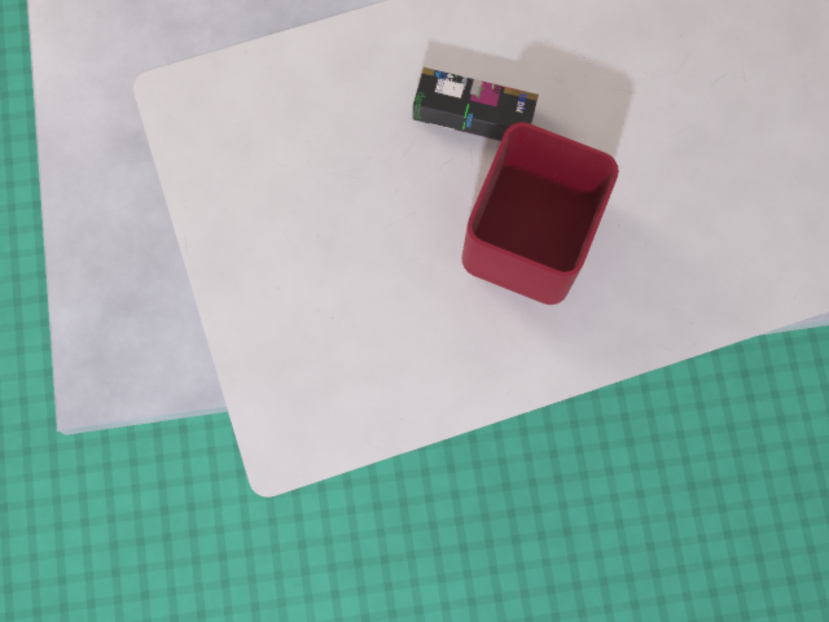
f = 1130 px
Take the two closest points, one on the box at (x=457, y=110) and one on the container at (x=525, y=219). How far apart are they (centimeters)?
1.7

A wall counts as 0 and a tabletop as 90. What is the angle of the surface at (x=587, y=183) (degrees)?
0

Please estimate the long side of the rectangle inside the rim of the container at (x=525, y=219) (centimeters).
10.6

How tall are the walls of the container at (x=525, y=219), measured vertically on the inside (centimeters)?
8.6

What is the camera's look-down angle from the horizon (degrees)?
75

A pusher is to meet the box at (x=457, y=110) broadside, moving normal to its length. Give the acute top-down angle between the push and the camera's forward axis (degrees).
14

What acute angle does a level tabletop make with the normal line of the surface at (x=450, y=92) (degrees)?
90

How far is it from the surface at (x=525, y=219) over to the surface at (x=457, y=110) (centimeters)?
11.3

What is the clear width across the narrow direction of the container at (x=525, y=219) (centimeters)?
9.2

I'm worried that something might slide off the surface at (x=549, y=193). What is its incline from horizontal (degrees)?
0

